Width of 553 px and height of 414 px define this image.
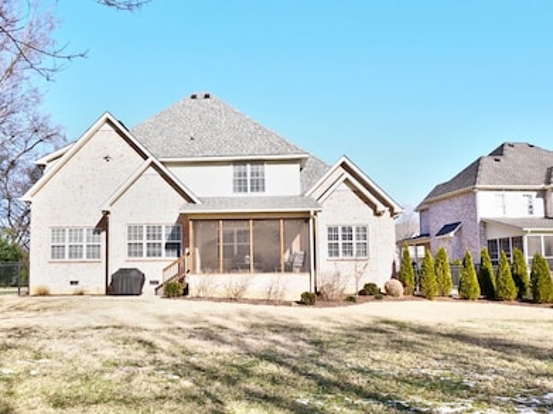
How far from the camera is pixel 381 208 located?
21922 mm

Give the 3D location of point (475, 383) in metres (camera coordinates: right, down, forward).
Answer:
(2.57, 2.32, 6.49)

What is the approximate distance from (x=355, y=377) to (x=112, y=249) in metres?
14.9

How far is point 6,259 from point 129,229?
33.7 ft

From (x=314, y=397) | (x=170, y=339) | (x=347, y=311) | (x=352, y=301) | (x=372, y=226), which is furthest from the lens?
(x=372, y=226)

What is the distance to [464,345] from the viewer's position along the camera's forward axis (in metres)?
9.49

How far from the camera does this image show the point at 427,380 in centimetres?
654

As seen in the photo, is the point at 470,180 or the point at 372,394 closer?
the point at 372,394

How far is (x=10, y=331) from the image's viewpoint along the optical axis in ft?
30.4

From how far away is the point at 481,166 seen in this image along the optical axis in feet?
112

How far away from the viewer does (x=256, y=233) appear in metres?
21.6

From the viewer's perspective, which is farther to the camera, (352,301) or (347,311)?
(352,301)

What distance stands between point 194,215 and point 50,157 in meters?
8.03

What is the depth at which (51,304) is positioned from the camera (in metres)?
14.7

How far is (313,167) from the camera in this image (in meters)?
25.7

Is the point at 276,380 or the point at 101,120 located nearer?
the point at 276,380

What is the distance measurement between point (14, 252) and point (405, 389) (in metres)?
24.7

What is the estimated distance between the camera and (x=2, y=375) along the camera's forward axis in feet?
19.3

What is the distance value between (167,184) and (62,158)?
4.83 metres

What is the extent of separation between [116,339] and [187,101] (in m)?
18.7

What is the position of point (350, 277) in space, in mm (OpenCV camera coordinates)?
(3096, 3075, 21025)

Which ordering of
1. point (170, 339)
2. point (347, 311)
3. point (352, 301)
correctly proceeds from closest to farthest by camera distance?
1. point (170, 339)
2. point (347, 311)
3. point (352, 301)

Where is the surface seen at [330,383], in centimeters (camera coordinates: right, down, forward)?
(68, 230, 622)
